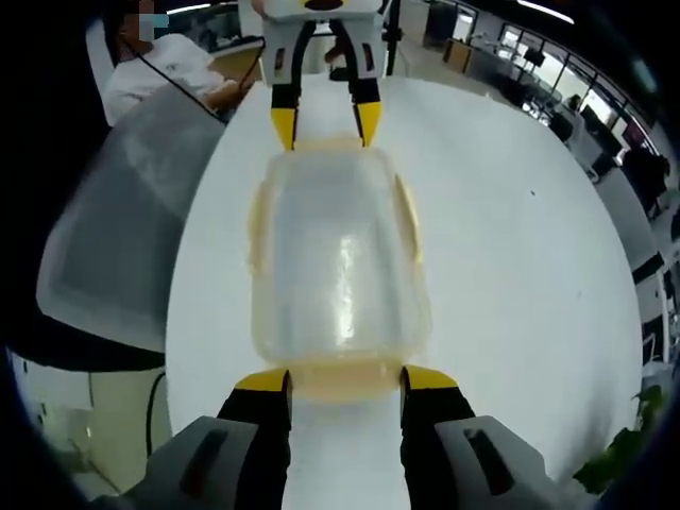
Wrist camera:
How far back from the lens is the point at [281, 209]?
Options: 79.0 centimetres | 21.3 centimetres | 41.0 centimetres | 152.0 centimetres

21.3 centimetres

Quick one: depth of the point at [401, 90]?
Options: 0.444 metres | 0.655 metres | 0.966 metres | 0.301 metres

0.444 metres

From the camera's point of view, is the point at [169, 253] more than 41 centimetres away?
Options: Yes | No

No

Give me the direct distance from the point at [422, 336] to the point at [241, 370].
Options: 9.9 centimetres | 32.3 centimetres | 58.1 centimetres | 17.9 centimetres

17.9 centimetres

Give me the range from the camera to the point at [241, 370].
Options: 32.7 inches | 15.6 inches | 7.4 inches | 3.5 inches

7.4 inches

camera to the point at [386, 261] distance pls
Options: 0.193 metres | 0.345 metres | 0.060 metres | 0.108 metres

0.193 metres

